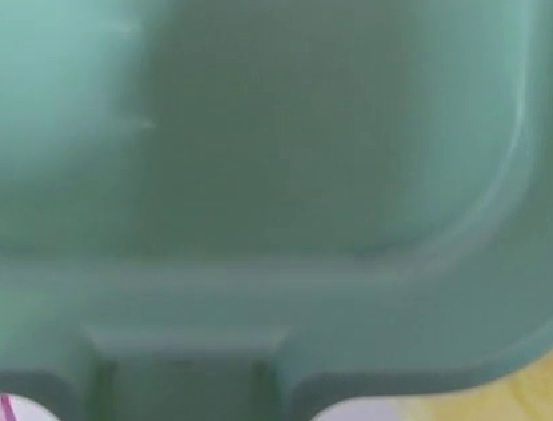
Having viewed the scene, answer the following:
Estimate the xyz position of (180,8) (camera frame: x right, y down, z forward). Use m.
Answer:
(-0.014, -0.033, 0.085)

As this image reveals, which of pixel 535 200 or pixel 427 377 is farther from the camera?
pixel 535 200

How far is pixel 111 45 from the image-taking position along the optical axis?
3.32 inches

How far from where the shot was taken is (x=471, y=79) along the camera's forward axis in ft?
0.30

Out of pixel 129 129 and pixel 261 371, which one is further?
pixel 129 129

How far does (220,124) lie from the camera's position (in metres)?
0.09

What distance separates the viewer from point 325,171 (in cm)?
9.2

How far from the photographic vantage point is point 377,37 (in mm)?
89

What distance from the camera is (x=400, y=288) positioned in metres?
0.09

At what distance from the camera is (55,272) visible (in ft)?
0.28

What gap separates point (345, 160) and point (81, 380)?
2.14 inches

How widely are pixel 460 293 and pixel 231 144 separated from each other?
4.3 centimetres

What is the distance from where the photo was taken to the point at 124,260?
89 millimetres

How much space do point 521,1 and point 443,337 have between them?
5.9 centimetres

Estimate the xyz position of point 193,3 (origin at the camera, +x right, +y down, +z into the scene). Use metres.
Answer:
(-0.012, -0.034, 0.085)

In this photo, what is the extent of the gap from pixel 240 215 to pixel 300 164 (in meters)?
0.01

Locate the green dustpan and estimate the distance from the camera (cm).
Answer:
(192, 79), 8.7 cm
